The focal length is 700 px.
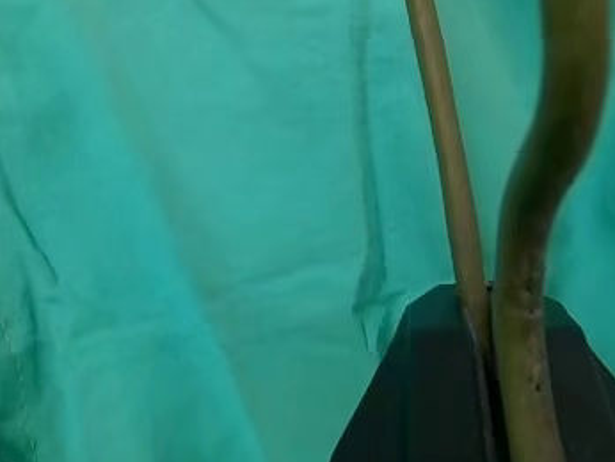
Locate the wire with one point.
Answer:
[553, 132]

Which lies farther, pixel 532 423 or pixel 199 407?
pixel 199 407

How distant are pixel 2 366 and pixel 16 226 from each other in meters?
0.03

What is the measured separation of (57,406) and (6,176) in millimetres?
48

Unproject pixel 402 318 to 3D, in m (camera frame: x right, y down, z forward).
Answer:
(0.011, 0.010, 0.081)

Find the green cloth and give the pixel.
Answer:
(164, 167)

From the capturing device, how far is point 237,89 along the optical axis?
0.15 meters

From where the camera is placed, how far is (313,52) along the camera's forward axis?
154mm

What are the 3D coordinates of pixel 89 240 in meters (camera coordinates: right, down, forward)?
(-0.044, 0.002, 0.150)

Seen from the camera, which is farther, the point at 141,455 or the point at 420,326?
the point at 141,455

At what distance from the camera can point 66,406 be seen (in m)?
0.14

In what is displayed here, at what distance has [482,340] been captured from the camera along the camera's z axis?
0.248 feet

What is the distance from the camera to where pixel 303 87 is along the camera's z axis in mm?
153

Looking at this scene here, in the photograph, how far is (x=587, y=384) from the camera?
0.07 m

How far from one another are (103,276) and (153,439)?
3.4 centimetres

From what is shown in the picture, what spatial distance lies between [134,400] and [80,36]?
7.9 cm

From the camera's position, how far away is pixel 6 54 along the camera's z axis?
161 millimetres

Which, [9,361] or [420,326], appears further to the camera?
[9,361]

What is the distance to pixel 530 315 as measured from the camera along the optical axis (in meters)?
0.07
